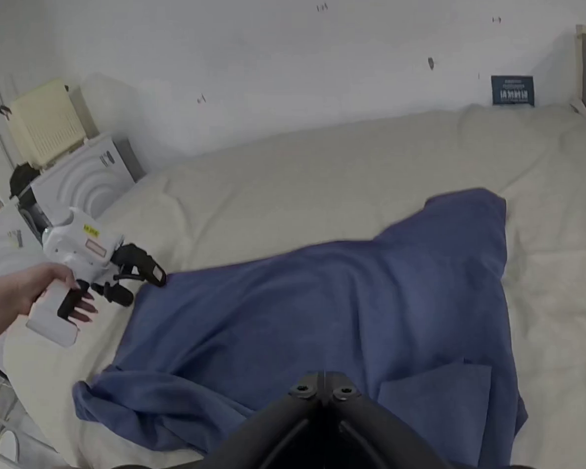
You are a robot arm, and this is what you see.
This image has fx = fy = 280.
Question: What's the depth of the spot at pixel (483, 199) in this frame?
Answer: approx. 347 mm

Question: Does the camera see the spot at pixel (105, 156) from a shorter distance than the spot at pixel (462, 137)? (Y/N)
Answer: N

Question: Give me the depth of the spot at pixel (515, 362).
Answer: approx. 189 mm

Question: What depth does the camera see the spot at pixel (283, 360) at?
Answer: approx. 292 mm

Question: In terms of depth, which comes first from the camera: the spot at pixel (74, 273) or the spot at pixel (306, 102)?
Answer: the spot at pixel (74, 273)

